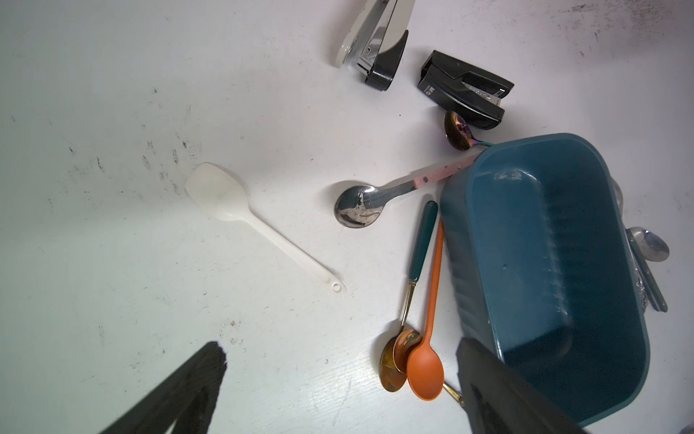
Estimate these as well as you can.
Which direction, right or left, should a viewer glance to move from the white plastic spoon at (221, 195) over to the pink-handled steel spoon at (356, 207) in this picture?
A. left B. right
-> B.
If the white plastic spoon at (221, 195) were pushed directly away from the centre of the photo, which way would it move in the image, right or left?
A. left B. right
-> A.
